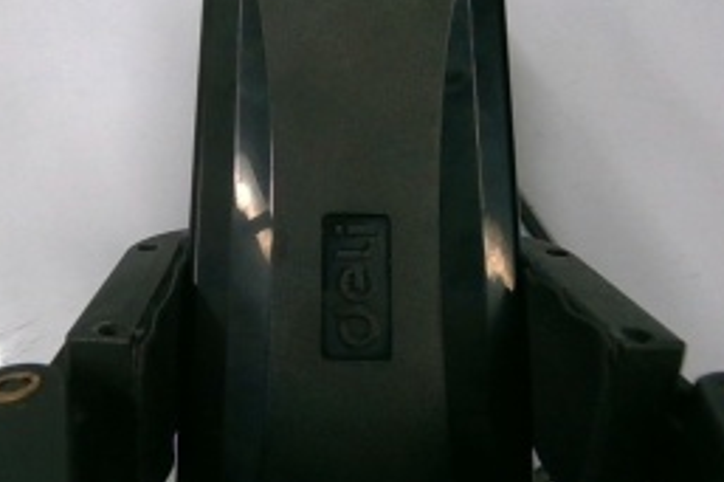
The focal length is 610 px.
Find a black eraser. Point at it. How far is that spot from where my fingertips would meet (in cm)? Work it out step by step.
Where the fingertips would meet: at (329, 266), depth ≈ 11.2 cm
Black eraser: at (353, 232), depth ≈ 7.9 cm
Forward = object depth - fingertip depth = 7.9 - 11.2 = -3.3 cm
Right of the fingertips ≈ 0.1 cm
Down from the fingertips ≈ -0.6 cm
Distance = √(forward² + right² + down²) = √((-3.3)² + 0.1² + (-0.6)²) = 3.4 cm
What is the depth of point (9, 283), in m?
0.116
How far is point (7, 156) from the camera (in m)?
0.122
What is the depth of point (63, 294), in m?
0.116
